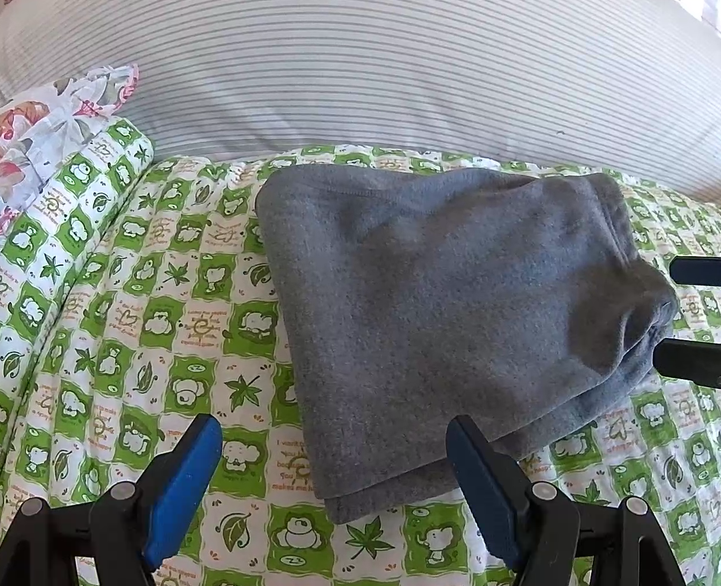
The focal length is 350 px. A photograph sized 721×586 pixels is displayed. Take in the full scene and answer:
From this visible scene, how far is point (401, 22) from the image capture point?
0.310 m

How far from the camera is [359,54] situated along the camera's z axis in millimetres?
340

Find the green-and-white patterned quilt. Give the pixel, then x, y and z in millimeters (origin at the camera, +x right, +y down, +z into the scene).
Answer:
(154,338), at (-154, 32, 232)

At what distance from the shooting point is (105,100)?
0.798ft

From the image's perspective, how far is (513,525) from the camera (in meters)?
0.059

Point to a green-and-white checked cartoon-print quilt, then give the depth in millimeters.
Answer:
[200, 338], 234 millimeters

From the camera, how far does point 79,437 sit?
0.585 ft

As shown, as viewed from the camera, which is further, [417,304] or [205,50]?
[205,50]

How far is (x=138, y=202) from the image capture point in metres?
0.316

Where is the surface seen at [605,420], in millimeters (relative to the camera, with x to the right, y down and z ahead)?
(173, 83, 191)

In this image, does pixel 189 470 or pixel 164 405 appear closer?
pixel 189 470

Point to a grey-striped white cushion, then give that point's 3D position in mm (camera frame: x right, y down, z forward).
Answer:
(367, 50), at (13, -277, 336)

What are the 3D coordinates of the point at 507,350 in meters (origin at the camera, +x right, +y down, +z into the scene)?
(0.084, 0.031, 0.187)

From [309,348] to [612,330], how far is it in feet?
0.621

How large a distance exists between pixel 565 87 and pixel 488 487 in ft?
1.626

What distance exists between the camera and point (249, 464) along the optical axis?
18.5 centimetres

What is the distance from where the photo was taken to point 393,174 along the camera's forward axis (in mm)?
270

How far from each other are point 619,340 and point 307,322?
194mm

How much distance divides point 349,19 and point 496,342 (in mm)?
360

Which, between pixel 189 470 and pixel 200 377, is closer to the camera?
pixel 189 470
